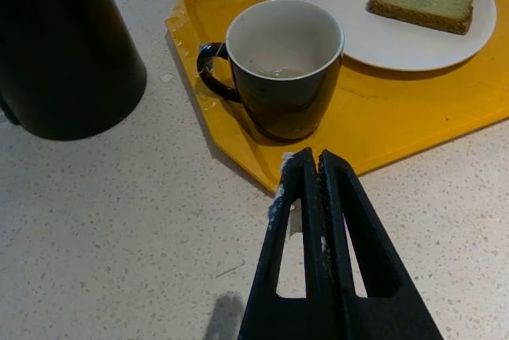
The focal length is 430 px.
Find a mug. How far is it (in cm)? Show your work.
Location: (283, 46)
Edges: (234, 20), (329, 102)
Span in pixels = √((329 − 234)² + (102 − 20)²) = 125 px
Real span ≈ 10.1 cm
Distance = focal length × real span ÷ span in pixels = 430 × 10.1 ÷ 125 = 34.7 cm
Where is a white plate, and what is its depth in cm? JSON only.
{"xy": [392, 44], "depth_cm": 45.5}
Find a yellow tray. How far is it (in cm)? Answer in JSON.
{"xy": [398, 112], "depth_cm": 42.1}
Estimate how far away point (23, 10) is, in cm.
29.6
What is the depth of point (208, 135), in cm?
40.1
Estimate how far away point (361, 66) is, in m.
0.45
